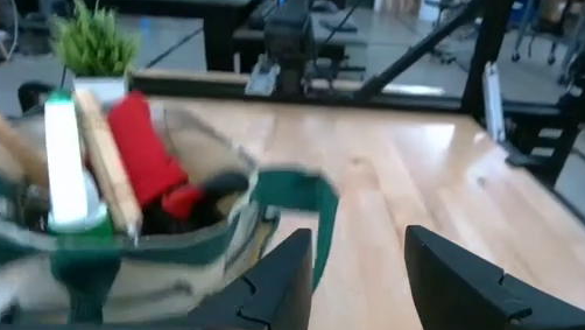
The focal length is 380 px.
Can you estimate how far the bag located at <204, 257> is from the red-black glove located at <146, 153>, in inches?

roughly 4.3 inches

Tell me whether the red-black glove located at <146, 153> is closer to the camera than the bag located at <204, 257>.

no

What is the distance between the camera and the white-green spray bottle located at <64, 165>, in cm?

roughly 20.2 centimeters

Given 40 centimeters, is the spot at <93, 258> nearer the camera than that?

yes

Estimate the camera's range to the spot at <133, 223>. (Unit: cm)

roughly 22.6 centimeters

